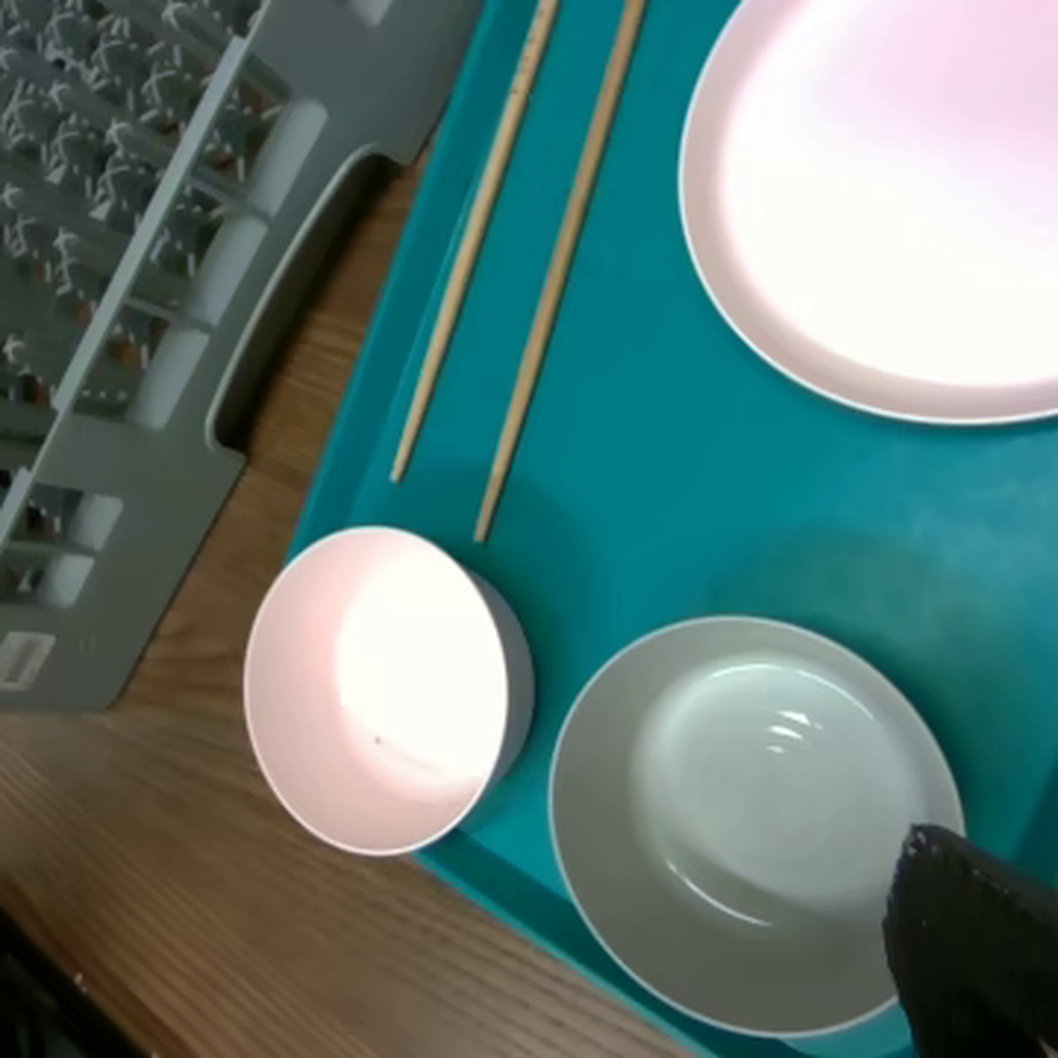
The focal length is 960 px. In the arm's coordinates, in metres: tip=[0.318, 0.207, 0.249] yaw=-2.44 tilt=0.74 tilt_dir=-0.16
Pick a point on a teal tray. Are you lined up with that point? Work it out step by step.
Teal tray: pixel (1006, 556)
Going straight down, the gripper lands at: (824, 710)
Offset right in the image ≈ 0.053 m
Offset up in the image ≈ 0.049 m
Image right, in the arm's axes = (cos(yaw), sin(yaw)) = (cos(-2.44), sin(-2.44)) = (-0.764, -0.645)
Image up, in the arm's axes = (-sin(yaw), cos(yaw)) = (0.645, -0.764)
Move = offset right × image right + offset up × image up = 0.053 × (-0.764, -0.645) + 0.049 × (0.645, -0.764) = (-0.009, -0.072) m
Goal = tip + move = (0.318, 0.207) + (-0.009, -0.072) = (0.309, 0.135) m
Distance to move = √((-0.009)² + (-0.072)²) = 0.073 m
Lined up (within 0.02 m)? 0.073 ≥ 0.02, so no
